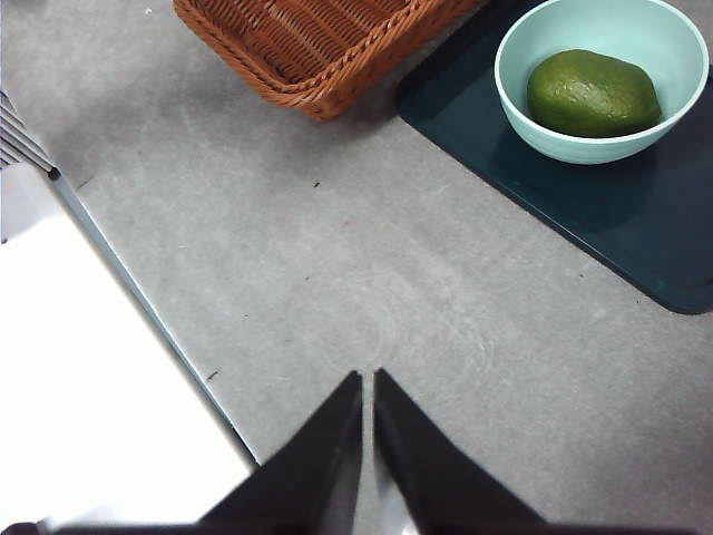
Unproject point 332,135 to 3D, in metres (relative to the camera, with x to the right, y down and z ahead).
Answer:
(-0.026, -0.104, 0.398)

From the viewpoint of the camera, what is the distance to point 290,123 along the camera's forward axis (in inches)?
16.22

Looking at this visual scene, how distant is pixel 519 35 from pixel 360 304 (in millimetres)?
204

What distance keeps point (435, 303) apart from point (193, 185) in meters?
0.22

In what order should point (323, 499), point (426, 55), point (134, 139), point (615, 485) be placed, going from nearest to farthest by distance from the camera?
point (323, 499) → point (615, 485) → point (426, 55) → point (134, 139)

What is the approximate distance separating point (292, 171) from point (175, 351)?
16.0 centimetres

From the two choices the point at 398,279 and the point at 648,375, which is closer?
the point at 648,375

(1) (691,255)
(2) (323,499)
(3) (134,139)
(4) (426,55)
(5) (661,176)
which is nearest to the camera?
(2) (323,499)

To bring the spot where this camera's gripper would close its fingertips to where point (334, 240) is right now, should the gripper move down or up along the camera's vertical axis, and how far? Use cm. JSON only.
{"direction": "up", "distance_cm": 4.8}

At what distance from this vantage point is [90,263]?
399 mm

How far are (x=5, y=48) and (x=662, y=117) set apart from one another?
24.75 inches

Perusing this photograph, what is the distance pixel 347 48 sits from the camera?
16.74 inches

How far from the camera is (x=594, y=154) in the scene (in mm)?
296

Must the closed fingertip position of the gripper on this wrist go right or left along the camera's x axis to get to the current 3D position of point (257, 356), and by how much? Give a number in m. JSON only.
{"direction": "left", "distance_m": 0.073}

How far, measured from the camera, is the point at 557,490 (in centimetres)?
27.2

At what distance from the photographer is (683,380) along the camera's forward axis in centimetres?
28.0

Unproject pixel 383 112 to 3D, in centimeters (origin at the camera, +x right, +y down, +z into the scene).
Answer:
(1.5, -12.2, 39.6)

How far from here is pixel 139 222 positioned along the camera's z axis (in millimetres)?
405

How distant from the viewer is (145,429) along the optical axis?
334 mm

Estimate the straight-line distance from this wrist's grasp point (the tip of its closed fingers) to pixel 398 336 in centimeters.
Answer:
20.2

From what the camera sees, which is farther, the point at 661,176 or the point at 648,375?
the point at 661,176

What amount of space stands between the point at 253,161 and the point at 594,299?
0.27 metres

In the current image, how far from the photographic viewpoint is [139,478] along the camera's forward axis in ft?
1.05

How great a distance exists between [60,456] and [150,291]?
0.407 feet

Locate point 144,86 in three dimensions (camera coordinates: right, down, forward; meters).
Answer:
(-0.204, -0.166, 0.466)

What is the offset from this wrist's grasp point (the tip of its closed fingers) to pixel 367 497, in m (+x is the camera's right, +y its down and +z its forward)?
(0.000, 0.104, 0.167)

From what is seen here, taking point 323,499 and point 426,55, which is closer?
point 323,499
